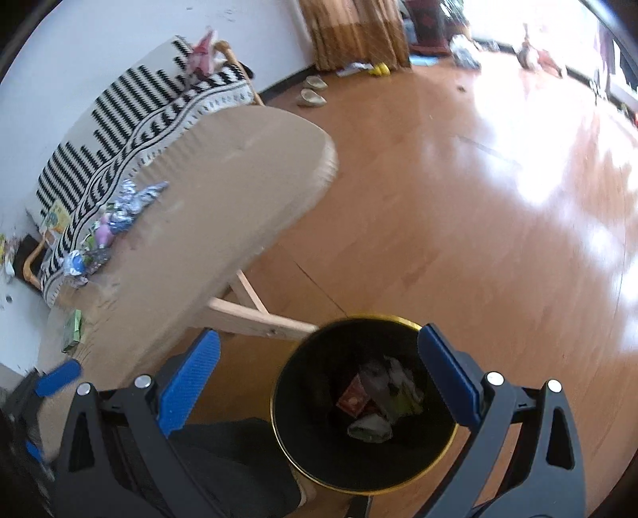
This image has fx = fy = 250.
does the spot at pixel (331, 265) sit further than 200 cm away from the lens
No.
